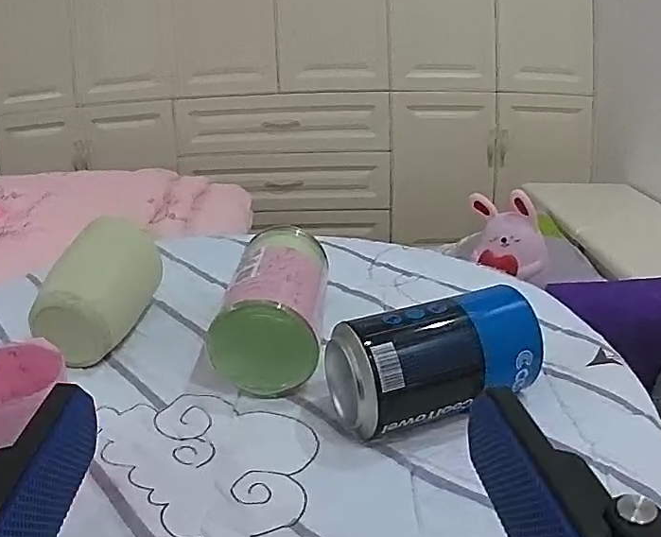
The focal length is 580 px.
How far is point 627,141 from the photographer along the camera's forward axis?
176.4 centimetres

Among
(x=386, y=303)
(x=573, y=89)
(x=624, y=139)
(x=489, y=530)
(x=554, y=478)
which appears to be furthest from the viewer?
(x=573, y=89)

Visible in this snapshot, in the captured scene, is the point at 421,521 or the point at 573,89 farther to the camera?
the point at 573,89

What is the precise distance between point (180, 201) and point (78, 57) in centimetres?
95.9

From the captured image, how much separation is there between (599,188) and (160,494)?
71.63 inches

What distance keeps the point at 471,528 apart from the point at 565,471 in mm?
174

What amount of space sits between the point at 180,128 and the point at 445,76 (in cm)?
99.4

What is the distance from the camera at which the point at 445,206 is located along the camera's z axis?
85.53 inches

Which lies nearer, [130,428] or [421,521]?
[421,521]

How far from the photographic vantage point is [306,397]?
0.342m

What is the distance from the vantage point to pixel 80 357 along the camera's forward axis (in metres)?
0.366

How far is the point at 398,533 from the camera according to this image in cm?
23.9

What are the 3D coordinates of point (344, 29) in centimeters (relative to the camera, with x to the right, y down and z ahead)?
(6.0, -83.9, 194.0)

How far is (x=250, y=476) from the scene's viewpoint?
10.91 inches

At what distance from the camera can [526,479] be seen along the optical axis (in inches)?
3.55

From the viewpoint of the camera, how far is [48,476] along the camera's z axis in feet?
0.285

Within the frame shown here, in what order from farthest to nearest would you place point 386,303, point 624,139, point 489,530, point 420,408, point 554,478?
1. point 624,139
2. point 386,303
3. point 420,408
4. point 489,530
5. point 554,478

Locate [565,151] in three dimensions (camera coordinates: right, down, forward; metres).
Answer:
(0.908, -0.437, 2.087)

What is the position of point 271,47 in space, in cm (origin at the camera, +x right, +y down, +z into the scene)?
(-20.0, -78.3, 196.1)

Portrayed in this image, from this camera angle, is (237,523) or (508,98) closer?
(237,523)

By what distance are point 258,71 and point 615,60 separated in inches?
50.45

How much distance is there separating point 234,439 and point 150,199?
3.985ft

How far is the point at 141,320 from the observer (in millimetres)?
434
